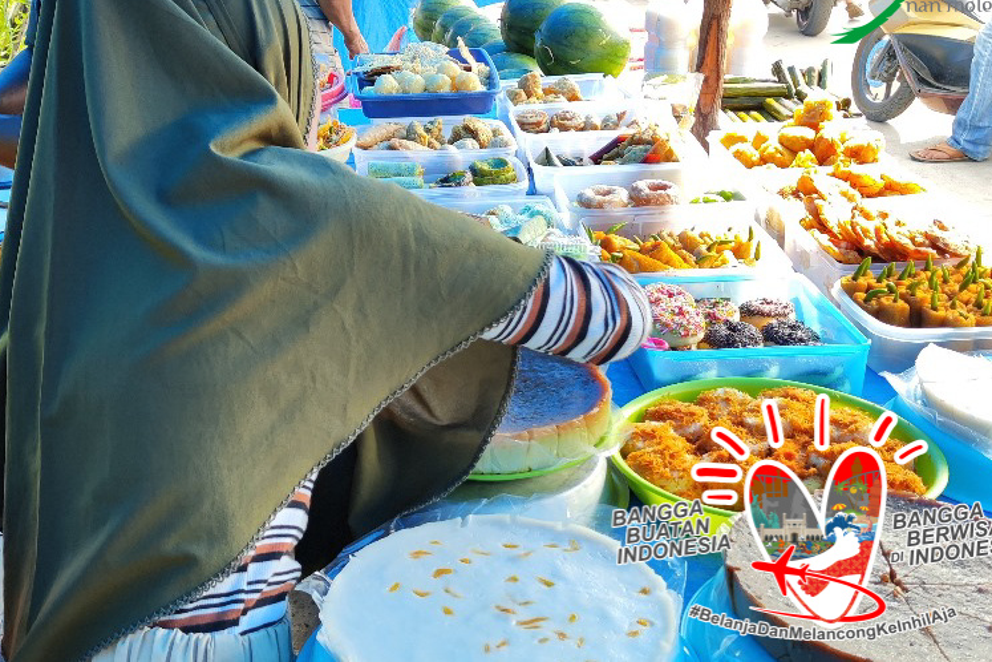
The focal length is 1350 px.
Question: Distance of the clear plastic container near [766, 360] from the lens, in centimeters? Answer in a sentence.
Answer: The estimated depth of the clear plastic container near [766, 360] from the camera is 165.8 cm.

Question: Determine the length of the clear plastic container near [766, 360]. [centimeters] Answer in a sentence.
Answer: The overall length of the clear plastic container near [766, 360] works out to 28.1 cm.

